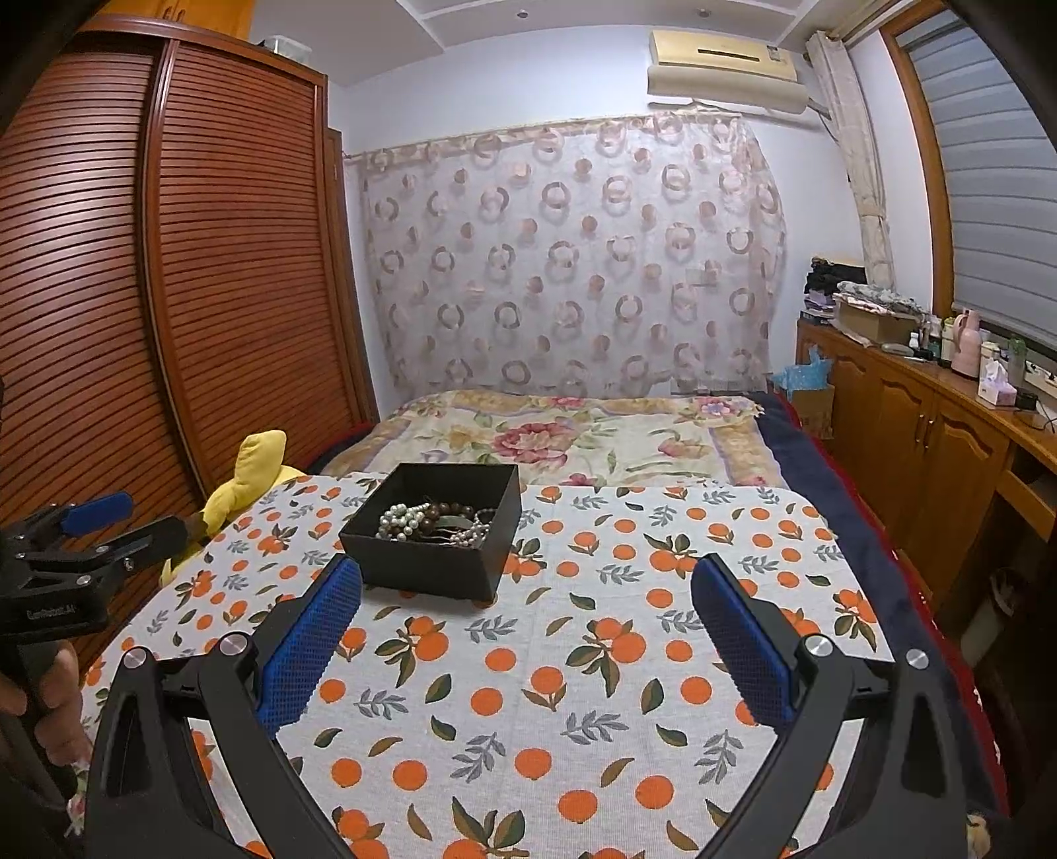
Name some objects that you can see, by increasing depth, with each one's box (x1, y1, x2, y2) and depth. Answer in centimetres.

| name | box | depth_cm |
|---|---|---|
| floral blanket | [84, 474, 891, 859] | 21.1 |
| black box | [340, 463, 521, 602] | 29.8 |
| yellow plush toy | [161, 430, 303, 587] | 61.7 |
| floral blanket | [322, 390, 785, 488] | 120.5 |
| cardboard box | [787, 385, 834, 440] | 151.5 |
| patterned curtain | [359, 112, 785, 398] | 190.0 |

